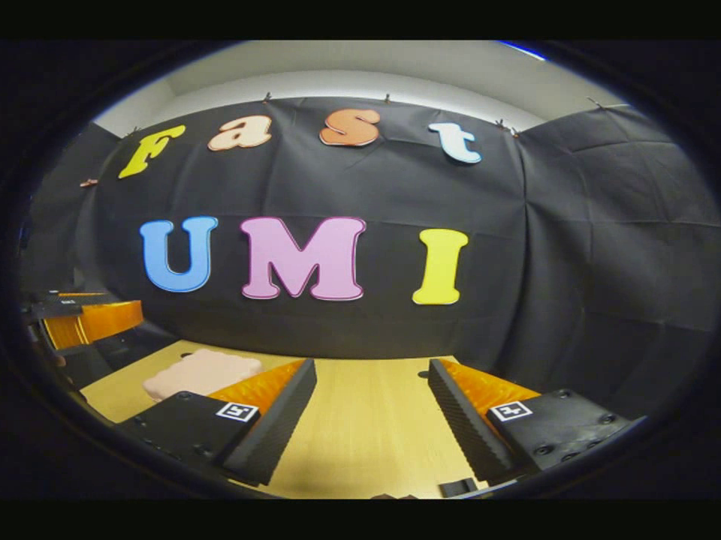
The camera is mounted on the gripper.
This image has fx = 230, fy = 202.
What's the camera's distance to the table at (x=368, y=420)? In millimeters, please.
423 mm.
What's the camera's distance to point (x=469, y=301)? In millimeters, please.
706 mm.
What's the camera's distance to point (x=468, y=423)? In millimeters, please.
64 mm.
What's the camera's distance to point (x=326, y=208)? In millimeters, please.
613 mm.
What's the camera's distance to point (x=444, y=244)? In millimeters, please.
661 mm.
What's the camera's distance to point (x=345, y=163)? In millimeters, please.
599 mm.
